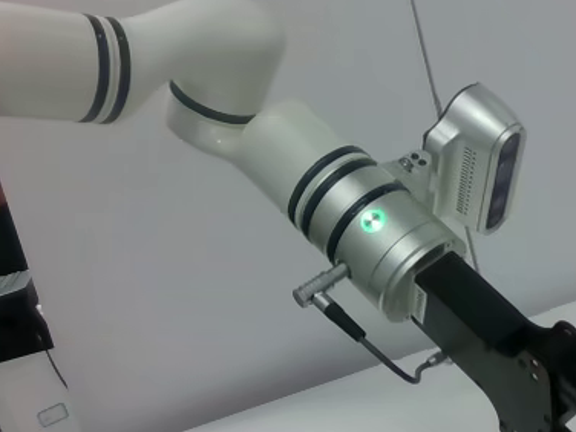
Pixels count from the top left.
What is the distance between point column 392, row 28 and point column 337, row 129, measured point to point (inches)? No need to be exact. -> 4 in
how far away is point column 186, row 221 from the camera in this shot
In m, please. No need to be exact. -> 0.87 m
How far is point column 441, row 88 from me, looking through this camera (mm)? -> 899 mm
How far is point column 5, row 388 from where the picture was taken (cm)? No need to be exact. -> 167 cm
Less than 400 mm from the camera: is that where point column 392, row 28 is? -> No
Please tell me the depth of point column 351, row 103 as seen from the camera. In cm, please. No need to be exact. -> 88 cm
